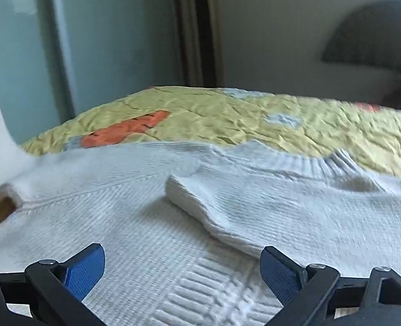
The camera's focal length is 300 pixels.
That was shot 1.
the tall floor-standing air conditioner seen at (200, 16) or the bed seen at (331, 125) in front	bed
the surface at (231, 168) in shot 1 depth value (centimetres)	36.4
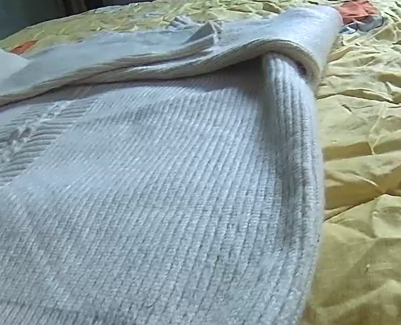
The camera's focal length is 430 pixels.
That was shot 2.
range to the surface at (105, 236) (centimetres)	21.0
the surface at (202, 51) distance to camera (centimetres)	43.0
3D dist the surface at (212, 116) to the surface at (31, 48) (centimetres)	58.0
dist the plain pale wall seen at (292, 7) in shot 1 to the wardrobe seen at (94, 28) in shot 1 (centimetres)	90.9
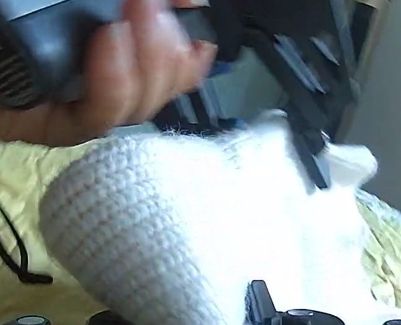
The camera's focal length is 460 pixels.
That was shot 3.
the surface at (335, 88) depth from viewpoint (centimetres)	22.9
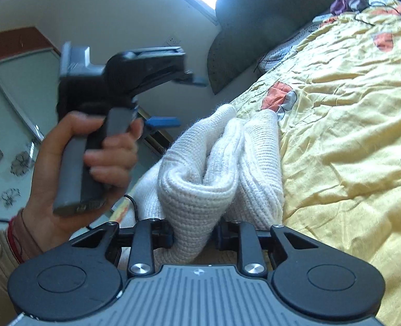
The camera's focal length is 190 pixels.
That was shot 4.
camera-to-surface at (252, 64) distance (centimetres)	126.8
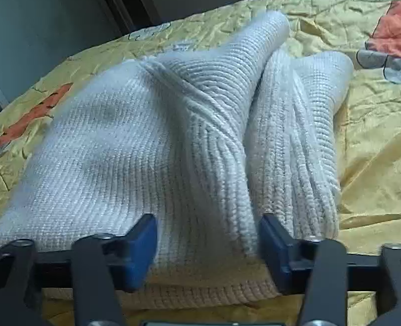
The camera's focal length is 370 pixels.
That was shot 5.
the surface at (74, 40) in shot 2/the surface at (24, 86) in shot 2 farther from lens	surface at (74, 40) in shot 2
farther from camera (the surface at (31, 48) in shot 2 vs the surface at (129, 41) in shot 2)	surface at (31, 48) in shot 2
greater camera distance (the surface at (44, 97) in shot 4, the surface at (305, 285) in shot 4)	surface at (44, 97) in shot 4
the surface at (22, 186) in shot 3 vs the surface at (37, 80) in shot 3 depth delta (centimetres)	28.7
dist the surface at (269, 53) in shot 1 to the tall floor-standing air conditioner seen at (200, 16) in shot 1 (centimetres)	39.1
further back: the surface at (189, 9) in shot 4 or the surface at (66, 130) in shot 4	surface at (189, 9) in shot 4
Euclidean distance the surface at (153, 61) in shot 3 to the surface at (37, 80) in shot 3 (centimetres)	3.8
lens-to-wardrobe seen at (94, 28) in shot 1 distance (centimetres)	102.8
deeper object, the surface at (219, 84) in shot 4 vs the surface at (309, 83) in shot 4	surface at (219, 84) in shot 4
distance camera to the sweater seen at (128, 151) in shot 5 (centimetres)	24.6
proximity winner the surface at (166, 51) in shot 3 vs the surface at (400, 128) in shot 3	surface at (166, 51) in shot 3
